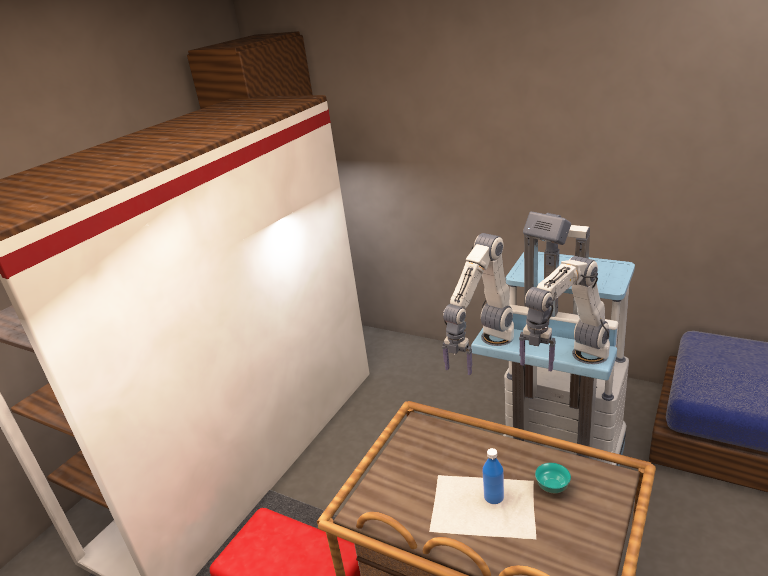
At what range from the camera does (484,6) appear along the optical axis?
3115 millimetres

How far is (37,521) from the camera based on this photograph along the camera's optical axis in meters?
3.148

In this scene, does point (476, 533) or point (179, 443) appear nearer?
point (476, 533)

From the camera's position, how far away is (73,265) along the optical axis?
6.769 ft

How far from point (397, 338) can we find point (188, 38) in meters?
2.399

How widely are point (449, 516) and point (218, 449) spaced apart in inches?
49.10

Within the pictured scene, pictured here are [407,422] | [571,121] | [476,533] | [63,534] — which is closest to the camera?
[476,533]

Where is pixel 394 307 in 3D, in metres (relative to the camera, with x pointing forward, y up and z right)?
(4.400, -0.143, 0.077)

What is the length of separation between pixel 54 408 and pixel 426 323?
2.495 m

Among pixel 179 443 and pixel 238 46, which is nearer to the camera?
pixel 179 443

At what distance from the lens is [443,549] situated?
2.003 meters

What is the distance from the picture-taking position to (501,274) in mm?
2310

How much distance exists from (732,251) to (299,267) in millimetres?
2251

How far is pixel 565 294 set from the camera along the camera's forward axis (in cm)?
367.8

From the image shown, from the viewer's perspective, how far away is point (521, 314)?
247.5 cm

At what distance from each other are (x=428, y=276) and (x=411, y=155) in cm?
84.7

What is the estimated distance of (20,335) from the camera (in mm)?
2234

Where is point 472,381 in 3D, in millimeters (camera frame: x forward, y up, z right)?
(3883, -604, 572)

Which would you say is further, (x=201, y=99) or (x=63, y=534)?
(x=201, y=99)

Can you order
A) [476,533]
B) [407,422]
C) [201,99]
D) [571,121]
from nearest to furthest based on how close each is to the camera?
[476,533] → [407,422] → [571,121] → [201,99]

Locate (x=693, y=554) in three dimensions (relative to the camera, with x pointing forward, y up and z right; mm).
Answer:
(2644, -1173, 1362)

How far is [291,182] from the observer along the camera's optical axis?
3.042 meters

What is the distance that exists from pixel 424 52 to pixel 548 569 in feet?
8.807
